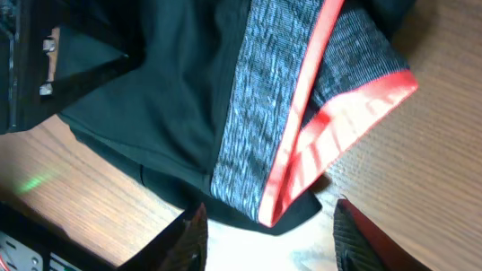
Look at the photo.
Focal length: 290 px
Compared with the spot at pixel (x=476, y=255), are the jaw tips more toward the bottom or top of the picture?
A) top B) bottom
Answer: A) top
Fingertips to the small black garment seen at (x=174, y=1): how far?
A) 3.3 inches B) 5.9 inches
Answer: B) 5.9 inches
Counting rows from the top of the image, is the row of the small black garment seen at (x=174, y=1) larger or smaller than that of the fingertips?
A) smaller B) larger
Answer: A) smaller
